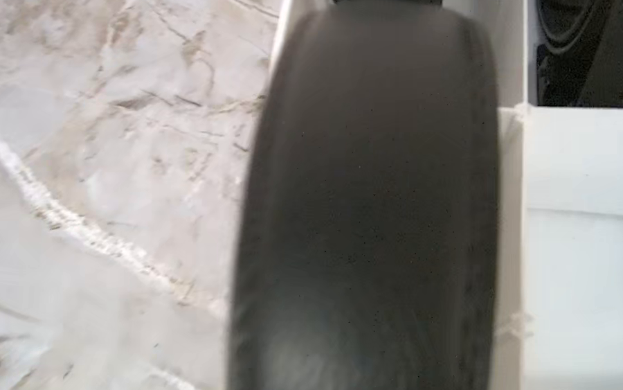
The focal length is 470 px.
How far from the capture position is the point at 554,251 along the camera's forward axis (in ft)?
0.64

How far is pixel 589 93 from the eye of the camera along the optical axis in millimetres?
175

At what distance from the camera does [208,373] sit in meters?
0.20

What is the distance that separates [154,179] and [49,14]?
132mm

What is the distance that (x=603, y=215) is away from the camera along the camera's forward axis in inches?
7.75

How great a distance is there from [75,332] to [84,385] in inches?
0.95

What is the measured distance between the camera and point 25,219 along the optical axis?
9.79 inches

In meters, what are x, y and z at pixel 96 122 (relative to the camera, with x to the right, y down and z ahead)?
(-0.115, -0.035, 0.264)

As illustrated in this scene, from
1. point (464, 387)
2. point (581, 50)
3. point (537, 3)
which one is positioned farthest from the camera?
point (537, 3)

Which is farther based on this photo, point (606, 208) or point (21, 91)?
point (21, 91)

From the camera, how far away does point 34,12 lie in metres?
0.30

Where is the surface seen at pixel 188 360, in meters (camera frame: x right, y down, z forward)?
(-0.055, 0.070, 0.208)

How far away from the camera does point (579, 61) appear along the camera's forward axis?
0.18 m

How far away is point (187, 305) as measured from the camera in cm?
21.7

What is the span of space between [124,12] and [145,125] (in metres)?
0.07

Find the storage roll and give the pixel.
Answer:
[365,307]

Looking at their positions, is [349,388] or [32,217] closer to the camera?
[349,388]

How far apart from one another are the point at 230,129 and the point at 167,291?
0.271ft
